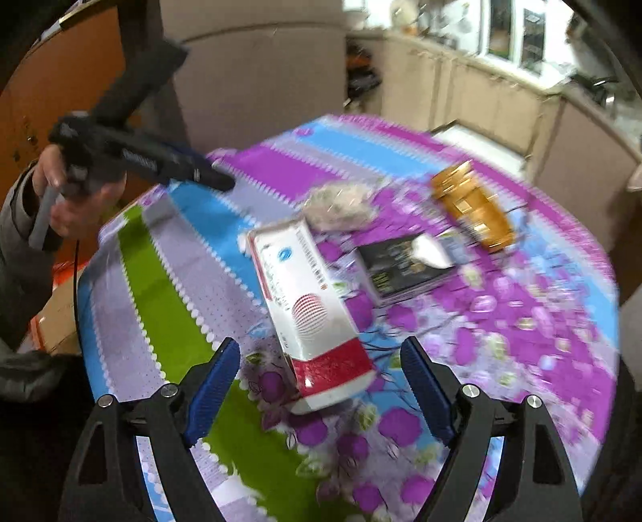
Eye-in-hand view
[request] The surface at <445, 124> or the surface at <398, 142>: which one is farther away from the camera? Tell me briefly.
[reply] Farther: the surface at <445, 124>
[request] For this photo, is the surface at <278, 290> or the surface at <317, 164> closer to the camera? Tell me briefly.
[reply] Pretty sure it's the surface at <278, 290>.
[request] What margin of depth does the surface at <178, 239> have over the surface at <312, 480>? A rough figure will do. Tell me briefly.
[reply] 0.13 metres more distance.
[request] How much is the distance from the surface at <312, 480> to the surface at <398, 142>? A rough figure will do. Tell me briefly.
[reply] Around 0.43 metres.
[request] Judging from the image, how far is the surface at <178, 239> from the surface at <317, 164>? A rough figure will do. Tell me briefly.
[reply] They're about 0.20 metres apart.
